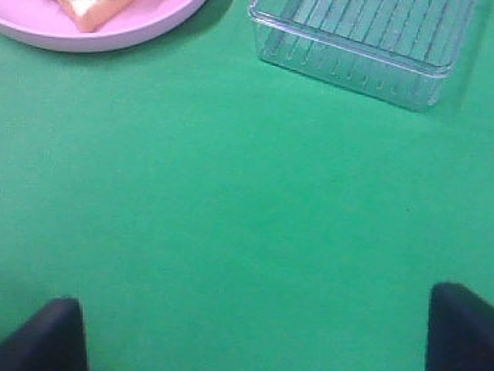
Input: Where do I need to move, side to side and up and down, to be pointing at the plate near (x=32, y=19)? No need to be exact.
Output: left: 14 centimetres, then up: 1 centimetre
Input: How far off is the plate from whoever took this picture? No need to be exact.
Output: about 45 centimetres
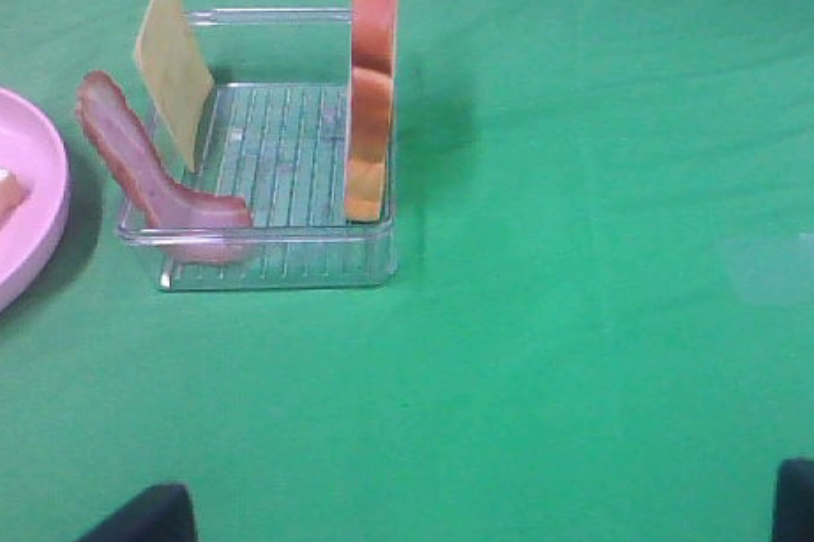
Input: How far off is the bacon near (x=172, y=203) from whoever took this picture? No need to be exact.
Output: about 45 centimetres
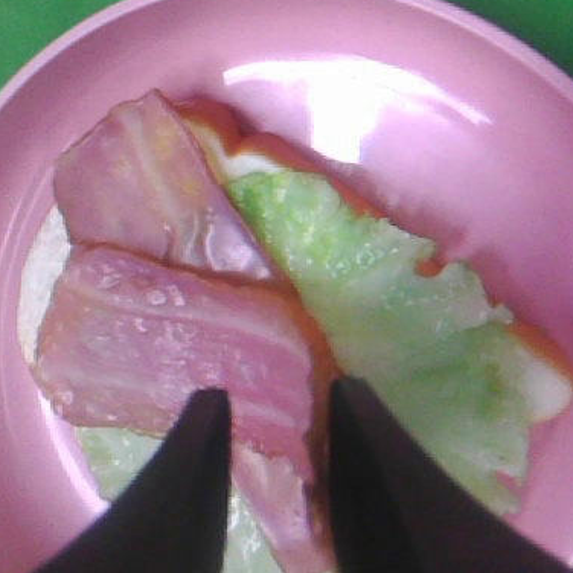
Input: How far off is the plate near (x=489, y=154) from whoever took this picture? No need to be exact.
Output: about 19 centimetres
